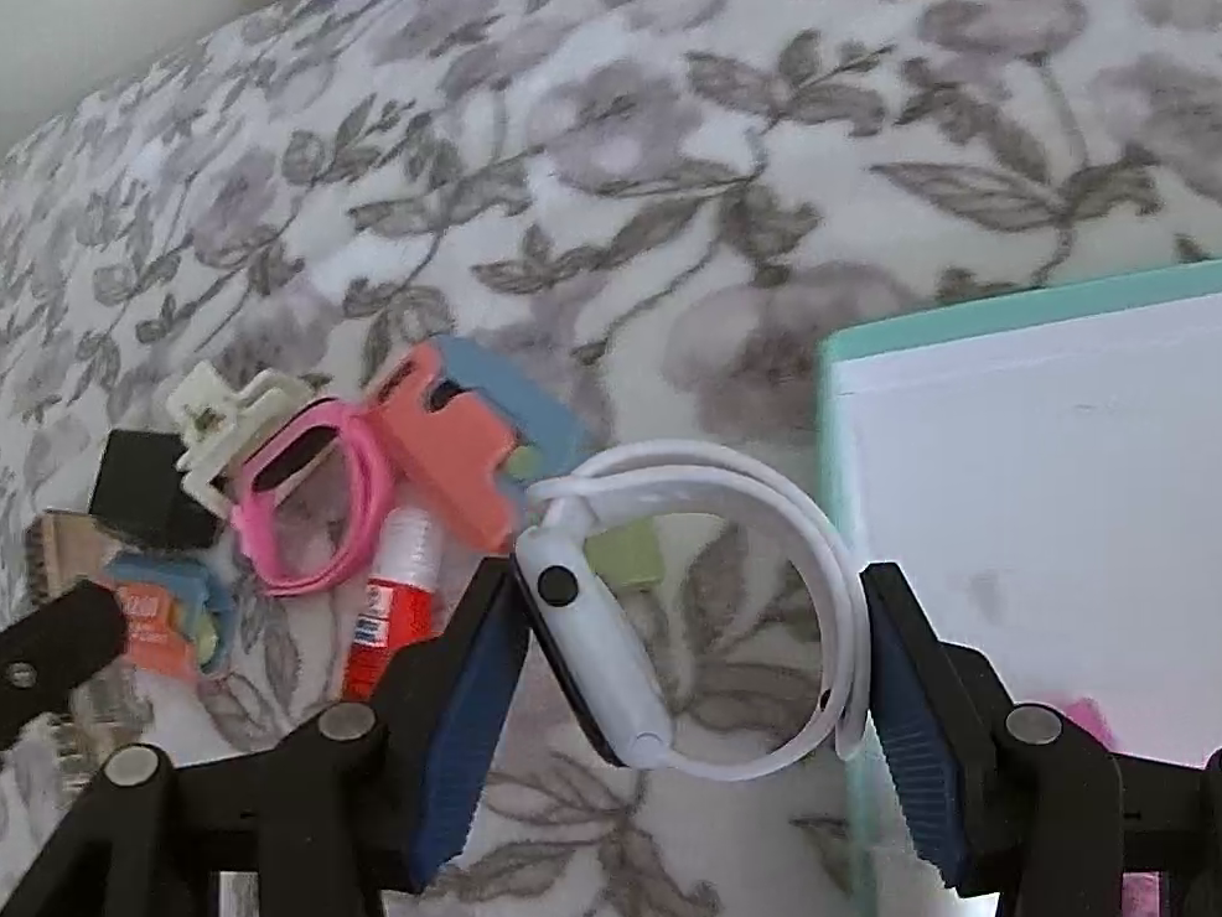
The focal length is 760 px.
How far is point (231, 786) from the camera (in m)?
0.068
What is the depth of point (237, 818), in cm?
6.3
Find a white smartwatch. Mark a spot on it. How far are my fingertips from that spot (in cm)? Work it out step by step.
Where the fingertips would meet: at (685, 584), depth ≈ 12.9 cm
White smartwatch: at (594, 651), depth ≈ 10.2 cm
Ahead = object depth - fingertip depth = 10.2 - 12.9 = -2.7 cm
Right of the fingertips ≈ -1.3 cm
Down from the fingertips ≈ 0.3 cm
Distance = √(ahead² + right² + down²) = √((-2.7)² + (-1.3)² + 0.3²) = 3.0 cm
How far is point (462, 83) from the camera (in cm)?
31.8
